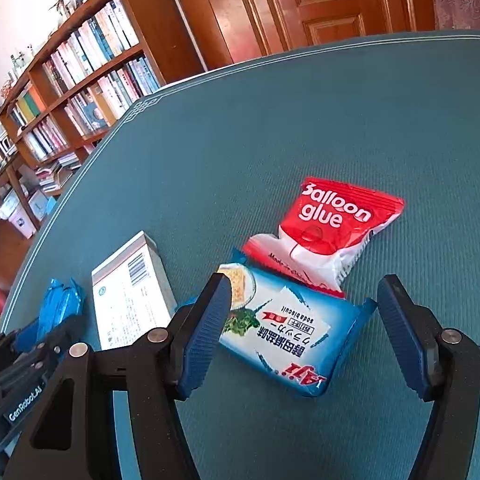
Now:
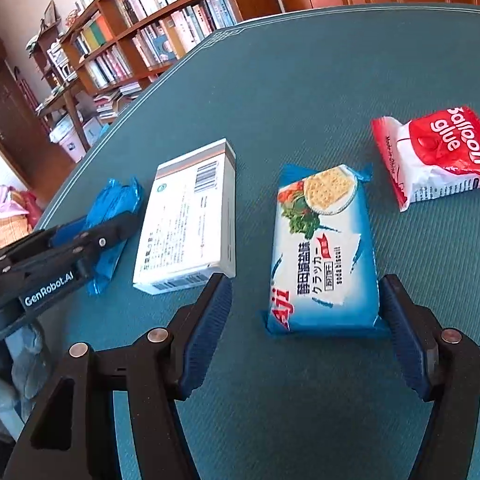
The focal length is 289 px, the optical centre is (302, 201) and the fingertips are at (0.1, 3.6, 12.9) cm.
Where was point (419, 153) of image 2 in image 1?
[313, 249]
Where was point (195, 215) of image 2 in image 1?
[141, 305]
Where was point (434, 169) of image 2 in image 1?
[340, 254]
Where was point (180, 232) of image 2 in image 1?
[133, 324]
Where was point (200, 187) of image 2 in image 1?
[136, 280]
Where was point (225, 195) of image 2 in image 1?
[160, 282]
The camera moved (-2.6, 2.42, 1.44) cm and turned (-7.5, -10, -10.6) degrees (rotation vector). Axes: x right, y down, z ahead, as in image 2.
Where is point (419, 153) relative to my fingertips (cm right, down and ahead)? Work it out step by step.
Same point in image 1: (313, 249)
Lens distortion: too large to triangulate
Depth ≈ 13.3 cm
Right of the camera ≈ 5.8 cm
Down from the camera ≈ -2.4 cm
Offset = (right, down, depth) - fingertips = (5.8, -2.4, 13.3) - (0.1, 3.6, 12.9) = (5.7, -6.0, 0.4) cm
If I closed now, would that point be between the fingertips? no
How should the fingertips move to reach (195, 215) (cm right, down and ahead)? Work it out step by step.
Same point in image 1: (141, 305)
Lens distortion: too large to triangulate
Depth ≈ 15.9 cm
Right of the camera ≈ -6.2 cm
Down from the camera ≈ 0.8 cm
Offset = (right, down, depth) - fingertips = (-6.2, 0.8, 15.9) - (0.1, 3.6, 12.9) = (-6.3, -2.8, 3.0) cm
If I closed now, would that point be between the fingertips? no
